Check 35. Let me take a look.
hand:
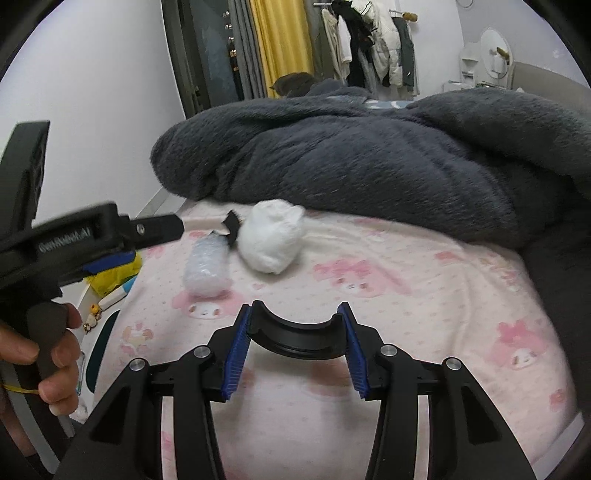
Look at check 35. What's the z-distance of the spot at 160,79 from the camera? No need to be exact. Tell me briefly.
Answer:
Roughly 1317mm from the viewpoint.
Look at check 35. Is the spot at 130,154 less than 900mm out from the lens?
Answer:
nope
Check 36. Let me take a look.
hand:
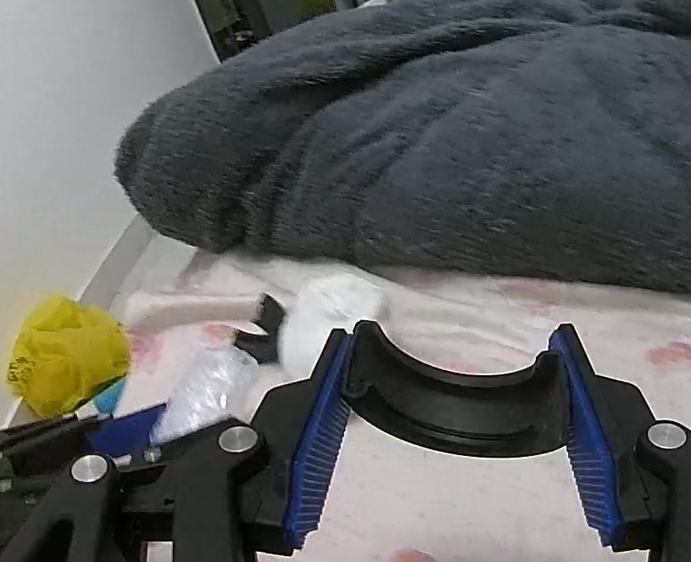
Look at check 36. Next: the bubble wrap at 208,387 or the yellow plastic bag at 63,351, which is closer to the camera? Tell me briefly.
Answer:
The bubble wrap, it seems.
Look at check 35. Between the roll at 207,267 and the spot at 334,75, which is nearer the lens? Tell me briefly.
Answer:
Going with the roll at 207,267.
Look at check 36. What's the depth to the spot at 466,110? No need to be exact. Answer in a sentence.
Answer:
It's 294mm away.
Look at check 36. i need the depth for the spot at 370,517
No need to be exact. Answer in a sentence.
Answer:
The spot at 370,517 sits about 206mm away.
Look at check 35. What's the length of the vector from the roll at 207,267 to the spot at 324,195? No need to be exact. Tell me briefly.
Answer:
Just about 146mm.
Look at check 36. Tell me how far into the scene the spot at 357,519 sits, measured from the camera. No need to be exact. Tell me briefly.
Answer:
Approximately 207mm.
